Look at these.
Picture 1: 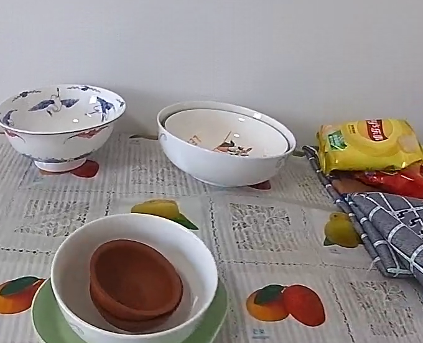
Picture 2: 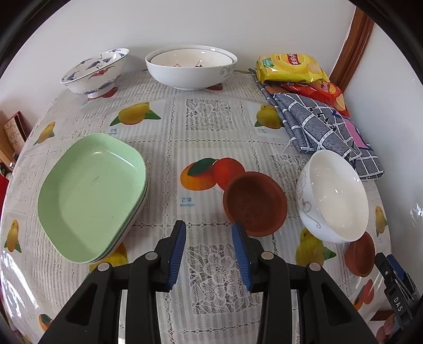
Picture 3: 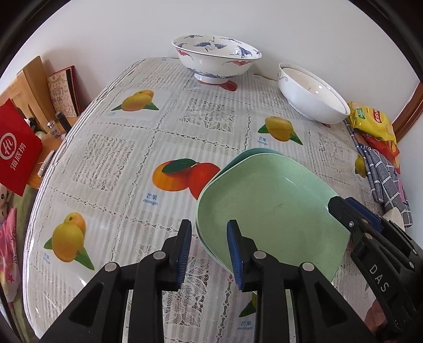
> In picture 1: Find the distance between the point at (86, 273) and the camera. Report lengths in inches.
10.6
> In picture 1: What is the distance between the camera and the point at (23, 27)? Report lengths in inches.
20.6
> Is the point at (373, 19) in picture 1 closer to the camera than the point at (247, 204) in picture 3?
No.
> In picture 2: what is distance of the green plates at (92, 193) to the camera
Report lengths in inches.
6.3
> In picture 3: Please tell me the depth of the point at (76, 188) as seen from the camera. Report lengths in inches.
6.2
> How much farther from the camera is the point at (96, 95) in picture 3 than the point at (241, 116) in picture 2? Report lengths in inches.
6.8
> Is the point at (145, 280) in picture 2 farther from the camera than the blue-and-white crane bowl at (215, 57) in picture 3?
No.
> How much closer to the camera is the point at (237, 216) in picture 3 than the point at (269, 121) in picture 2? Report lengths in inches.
4.7
